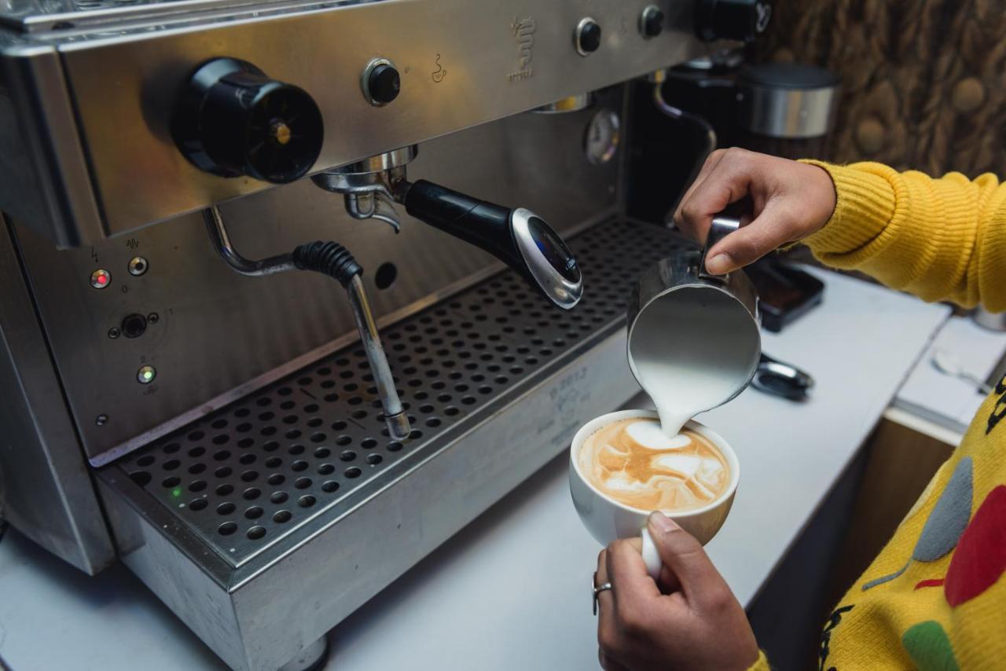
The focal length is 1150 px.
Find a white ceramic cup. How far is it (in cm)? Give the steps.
Position in the image: (634, 519)
Endpoints: (570, 487), (730, 503)
Apparent size = sqrt((730 - 570)**2 + (503 - 487)**2) = 161 px
Real size ~ 10.4 cm
Distance = focal length * real size / apparent size = 1150 * 10.4 / 161 = 74.3 cm
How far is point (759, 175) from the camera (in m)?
0.853
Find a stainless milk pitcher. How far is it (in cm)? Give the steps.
Position in the image: (694, 328)
Endpoints: (686, 408), (717, 215)
Apparent size = sqrt((717 - 686)**2 + (408 - 215)**2) = 195 px
Real size ~ 14.2 cm
Distance = focal length * real size / apparent size = 1150 * 14.2 / 195 = 83.7 cm
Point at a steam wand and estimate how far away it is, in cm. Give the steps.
Position in the image: (347, 279)
Endpoints: (214, 207), (409, 430)
Apparent size = sqrt((409 - 214)**2 + (430 - 207)**2) = 296 px
Real size ~ 19.9 cm
Distance = focal length * real size / apparent size = 1150 * 19.9 / 296 = 77.3 cm
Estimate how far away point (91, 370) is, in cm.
79.2
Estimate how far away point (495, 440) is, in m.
0.881
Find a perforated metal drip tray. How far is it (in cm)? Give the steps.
Position in the image: (345, 417)
Endpoints: (172, 510), (675, 244)
Apparent size = sqrt((675 - 172)**2 + (510 - 244)**2) = 569 px
Real size ~ 44.0 cm
Distance = focal length * real size / apparent size = 1150 * 44.0 / 569 = 88.9 cm
